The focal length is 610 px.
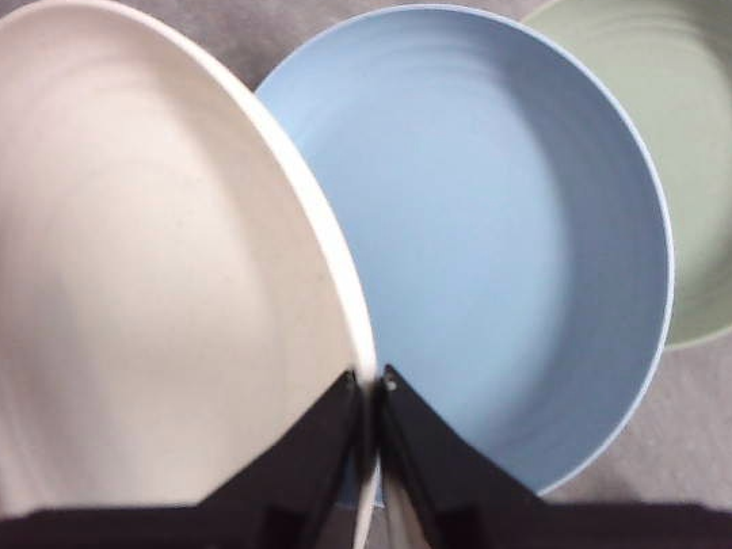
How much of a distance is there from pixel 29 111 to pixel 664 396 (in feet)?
1.321

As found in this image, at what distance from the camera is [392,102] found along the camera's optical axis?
26.4 centimetres

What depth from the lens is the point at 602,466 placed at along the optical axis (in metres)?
0.373

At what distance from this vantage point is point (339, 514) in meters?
0.098

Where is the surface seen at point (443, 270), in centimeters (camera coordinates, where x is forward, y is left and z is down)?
(26.2, -3.3, -0.2)

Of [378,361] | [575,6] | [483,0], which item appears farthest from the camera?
[483,0]

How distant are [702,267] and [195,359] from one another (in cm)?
27.4

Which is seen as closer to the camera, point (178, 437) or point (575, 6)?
point (178, 437)

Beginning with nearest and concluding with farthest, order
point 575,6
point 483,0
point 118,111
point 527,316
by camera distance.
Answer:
point 118,111, point 527,316, point 575,6, point 483,0

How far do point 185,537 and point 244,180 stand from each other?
0.109 metres

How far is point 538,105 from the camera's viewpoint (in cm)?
23.2

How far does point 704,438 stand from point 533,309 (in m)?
0.254

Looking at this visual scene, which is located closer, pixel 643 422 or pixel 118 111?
pixel 118 111

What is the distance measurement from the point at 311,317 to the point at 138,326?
66 mm

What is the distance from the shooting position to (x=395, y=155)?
0.883 feet

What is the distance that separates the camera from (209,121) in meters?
0.151

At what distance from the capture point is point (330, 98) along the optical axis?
0.273 meters

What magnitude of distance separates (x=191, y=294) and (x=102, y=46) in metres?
0.067

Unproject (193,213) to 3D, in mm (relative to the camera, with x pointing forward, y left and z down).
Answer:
(165, 46, -16)

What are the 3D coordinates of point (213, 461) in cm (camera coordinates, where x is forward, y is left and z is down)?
(17.7, 4.3, 5.3)

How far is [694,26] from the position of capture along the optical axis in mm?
321

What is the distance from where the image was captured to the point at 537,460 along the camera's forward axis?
0.751 ft

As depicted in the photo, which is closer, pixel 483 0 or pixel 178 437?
pixel 178 437
